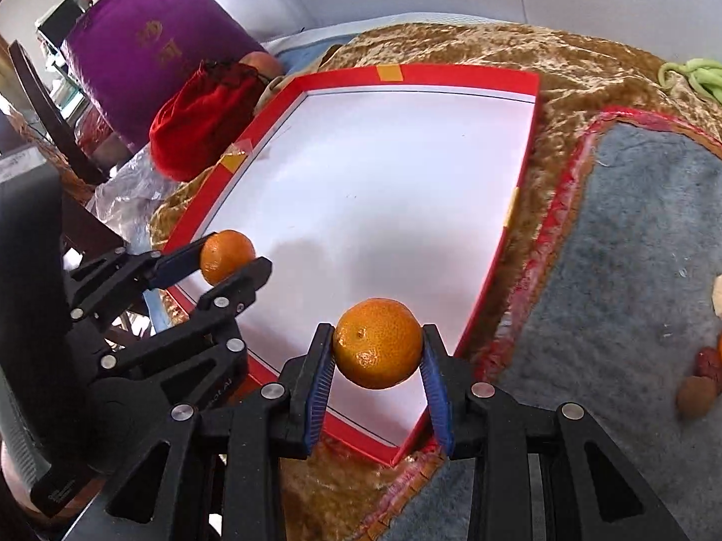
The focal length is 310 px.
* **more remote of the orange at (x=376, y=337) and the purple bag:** the purple bag
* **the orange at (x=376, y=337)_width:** 1.2 in
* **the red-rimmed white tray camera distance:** 8.4 in
